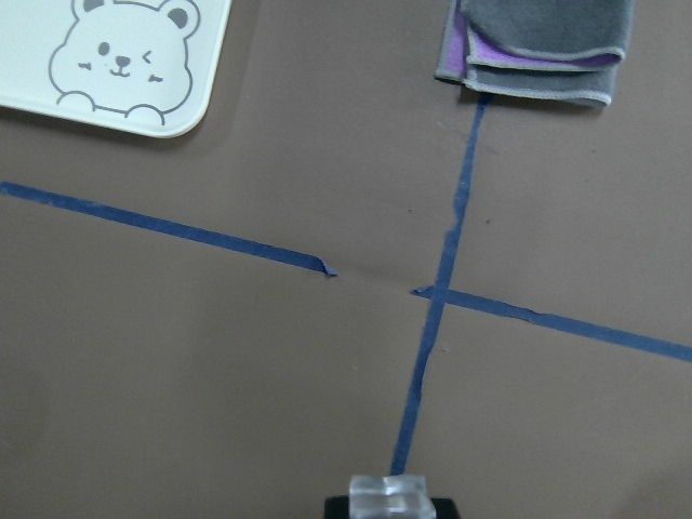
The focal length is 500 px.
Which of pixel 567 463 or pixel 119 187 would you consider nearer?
pixel 567 463

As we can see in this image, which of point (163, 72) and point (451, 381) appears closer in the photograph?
point (451, 381)

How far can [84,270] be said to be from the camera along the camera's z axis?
367mm

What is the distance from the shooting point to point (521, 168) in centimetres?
35.1

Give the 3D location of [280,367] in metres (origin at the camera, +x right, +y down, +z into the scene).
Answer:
(-0.047, 0.078, 0.354)

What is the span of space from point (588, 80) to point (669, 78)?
0.06 m

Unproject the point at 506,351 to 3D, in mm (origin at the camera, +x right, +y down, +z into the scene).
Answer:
(111, 65, 345)

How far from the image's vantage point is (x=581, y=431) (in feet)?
1.11

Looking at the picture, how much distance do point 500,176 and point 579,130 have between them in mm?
64

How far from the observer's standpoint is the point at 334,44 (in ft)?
1.20

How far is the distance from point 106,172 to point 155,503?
243 millimetres

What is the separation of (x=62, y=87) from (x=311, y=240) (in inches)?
8.76

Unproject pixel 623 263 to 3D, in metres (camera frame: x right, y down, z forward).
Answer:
(0.191, 0.004, 0.343)

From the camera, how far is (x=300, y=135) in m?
0.36

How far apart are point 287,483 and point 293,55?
0.31 meters

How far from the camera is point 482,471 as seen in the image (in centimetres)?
34.1

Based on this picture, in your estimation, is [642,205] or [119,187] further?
[119,187]

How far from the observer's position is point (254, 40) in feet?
1.21

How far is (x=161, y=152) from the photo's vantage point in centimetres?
36.8

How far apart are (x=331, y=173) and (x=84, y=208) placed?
0.18 metres

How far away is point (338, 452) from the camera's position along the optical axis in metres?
0.35
